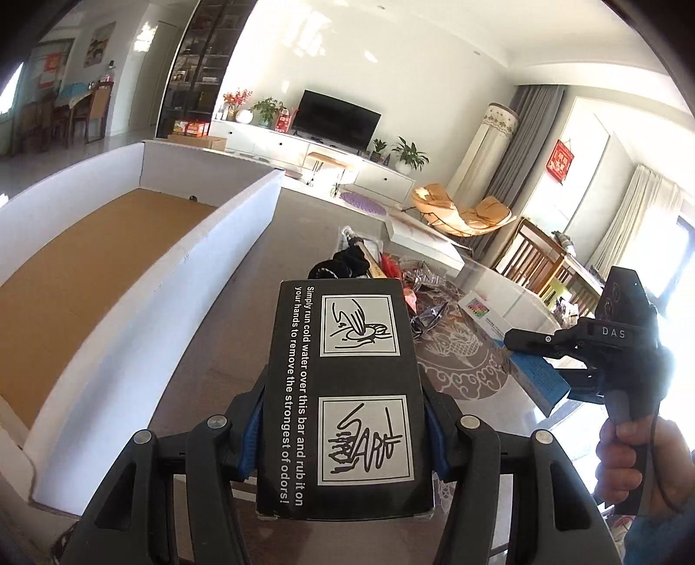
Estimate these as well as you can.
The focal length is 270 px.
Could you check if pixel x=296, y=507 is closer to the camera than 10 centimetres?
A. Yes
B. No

A

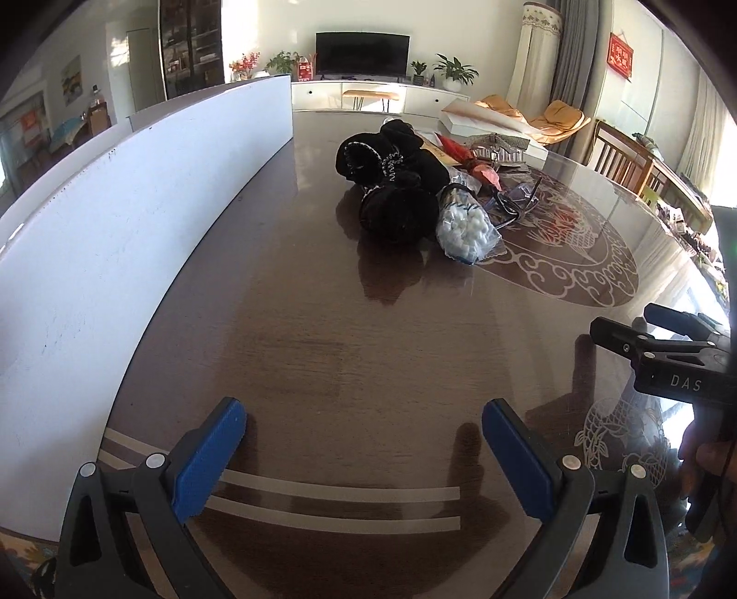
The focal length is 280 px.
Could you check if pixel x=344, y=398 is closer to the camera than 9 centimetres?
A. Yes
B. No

B

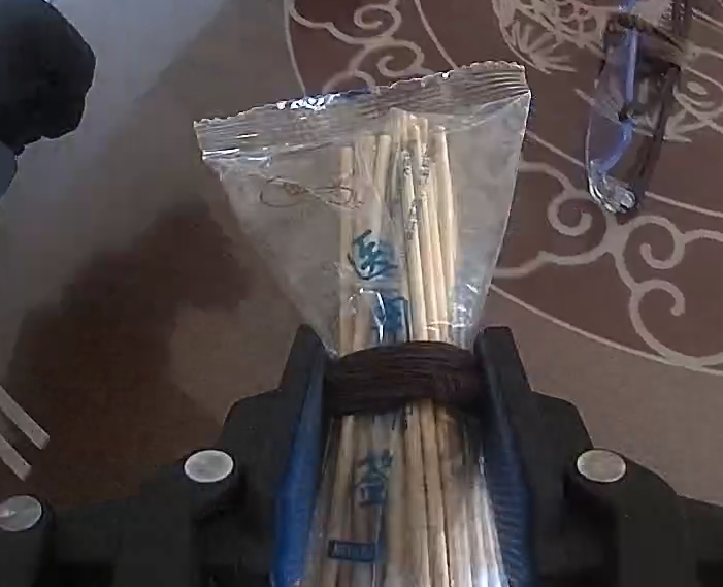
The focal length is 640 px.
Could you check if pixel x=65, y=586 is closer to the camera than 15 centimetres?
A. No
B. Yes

B

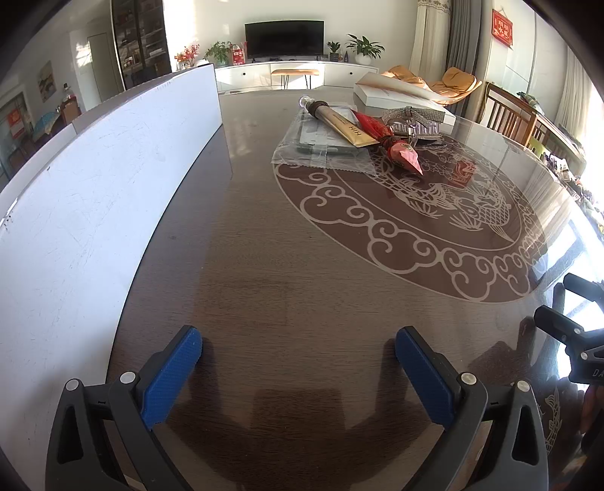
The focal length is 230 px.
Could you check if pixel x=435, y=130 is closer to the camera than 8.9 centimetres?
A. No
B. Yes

A

